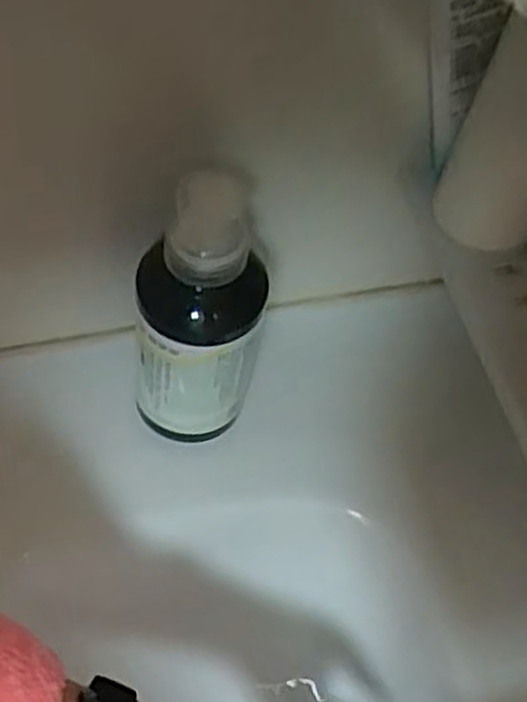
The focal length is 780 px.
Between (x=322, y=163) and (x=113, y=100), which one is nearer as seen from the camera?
(x=113, y=100)

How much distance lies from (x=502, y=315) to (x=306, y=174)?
0.165m

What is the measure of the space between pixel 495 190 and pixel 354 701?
1.108ft

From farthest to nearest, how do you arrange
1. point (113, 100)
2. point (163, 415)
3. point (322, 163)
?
point (322, 163) > point (163, 415) > point (113, 100)

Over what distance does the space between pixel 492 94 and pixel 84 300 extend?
0.254 metres

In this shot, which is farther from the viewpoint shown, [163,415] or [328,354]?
[328,354]

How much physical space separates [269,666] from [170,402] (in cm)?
20.9

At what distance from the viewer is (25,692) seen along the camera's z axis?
28.4cm

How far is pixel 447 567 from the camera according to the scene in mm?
539

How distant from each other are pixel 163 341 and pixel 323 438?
0.543 ft

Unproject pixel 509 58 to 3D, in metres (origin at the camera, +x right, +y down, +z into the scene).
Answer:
(0.113, -0.134, 0.428)

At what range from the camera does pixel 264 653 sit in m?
0.531

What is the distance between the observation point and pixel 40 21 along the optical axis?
0.364 meters

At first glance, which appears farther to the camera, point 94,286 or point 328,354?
point 328,354

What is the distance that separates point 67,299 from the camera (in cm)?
50.7

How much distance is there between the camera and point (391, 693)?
1.726 feet

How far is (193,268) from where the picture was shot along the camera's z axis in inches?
15.97

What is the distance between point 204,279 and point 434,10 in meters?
0.166

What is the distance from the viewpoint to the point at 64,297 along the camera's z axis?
1.658ft

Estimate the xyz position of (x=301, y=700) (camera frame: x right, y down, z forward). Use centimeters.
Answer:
(2.8, 25.3, 54.2)

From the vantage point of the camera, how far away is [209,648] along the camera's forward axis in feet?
1.684

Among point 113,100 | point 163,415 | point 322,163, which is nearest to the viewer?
point 113,100

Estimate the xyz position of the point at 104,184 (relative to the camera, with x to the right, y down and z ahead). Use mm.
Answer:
(-94, -93, 465)
